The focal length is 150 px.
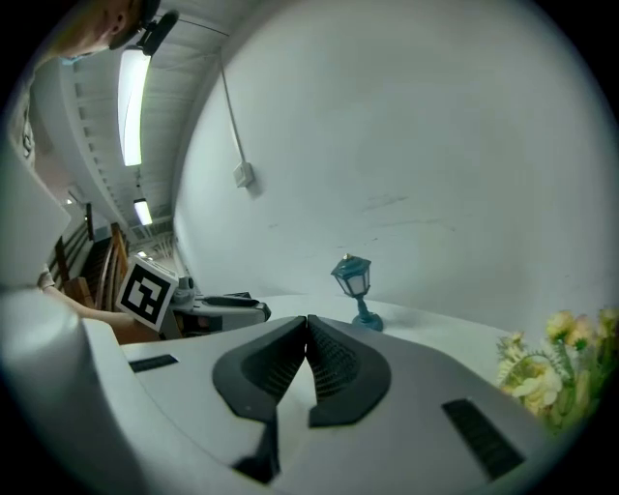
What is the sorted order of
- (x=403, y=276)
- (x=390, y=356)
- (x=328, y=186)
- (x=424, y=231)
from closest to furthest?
(x=390, y=356), (x=424, y=231), (x=403, y=276), (x=328, y=186)

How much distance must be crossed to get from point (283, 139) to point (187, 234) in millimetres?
2199

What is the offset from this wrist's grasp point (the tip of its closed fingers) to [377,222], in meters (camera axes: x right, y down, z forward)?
(0.186, -0.111, 0.257)

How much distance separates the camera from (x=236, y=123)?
550 millimetres

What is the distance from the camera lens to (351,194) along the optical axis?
381mm

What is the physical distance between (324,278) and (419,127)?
529 mm

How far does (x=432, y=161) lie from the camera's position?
24.3 centimetres

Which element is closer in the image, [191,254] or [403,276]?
[403,276]

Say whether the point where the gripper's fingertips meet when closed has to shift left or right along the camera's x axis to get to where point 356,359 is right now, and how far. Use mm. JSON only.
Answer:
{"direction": "right", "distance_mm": 27}

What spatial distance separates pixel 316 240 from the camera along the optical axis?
1.620ft

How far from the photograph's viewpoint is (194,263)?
6.460ft

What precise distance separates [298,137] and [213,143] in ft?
2.372

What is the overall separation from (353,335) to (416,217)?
34.8cm

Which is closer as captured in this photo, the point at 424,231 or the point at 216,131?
the point at 424,231

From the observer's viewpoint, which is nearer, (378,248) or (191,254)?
(378,248)

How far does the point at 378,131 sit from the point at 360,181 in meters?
0.138

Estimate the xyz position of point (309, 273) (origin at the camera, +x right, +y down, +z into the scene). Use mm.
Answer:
(0, 110, 557)

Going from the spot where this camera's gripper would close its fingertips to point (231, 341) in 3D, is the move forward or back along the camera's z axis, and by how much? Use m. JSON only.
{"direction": "back", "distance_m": 0.048}

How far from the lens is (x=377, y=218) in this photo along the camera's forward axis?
359 millimetres

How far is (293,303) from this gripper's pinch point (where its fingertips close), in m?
0.495

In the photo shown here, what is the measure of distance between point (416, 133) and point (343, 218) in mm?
287

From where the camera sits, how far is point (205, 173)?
87.5 cm

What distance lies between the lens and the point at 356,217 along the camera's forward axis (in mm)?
392

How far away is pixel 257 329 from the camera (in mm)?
76

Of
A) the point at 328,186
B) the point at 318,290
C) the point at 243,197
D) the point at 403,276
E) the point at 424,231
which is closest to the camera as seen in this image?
the point at 424,231

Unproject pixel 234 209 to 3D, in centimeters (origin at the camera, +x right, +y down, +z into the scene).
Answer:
(-41.7, -19.6, 74.2)

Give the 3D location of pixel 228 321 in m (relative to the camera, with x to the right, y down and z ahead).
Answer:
(-0.099, 0.094, 0.153)
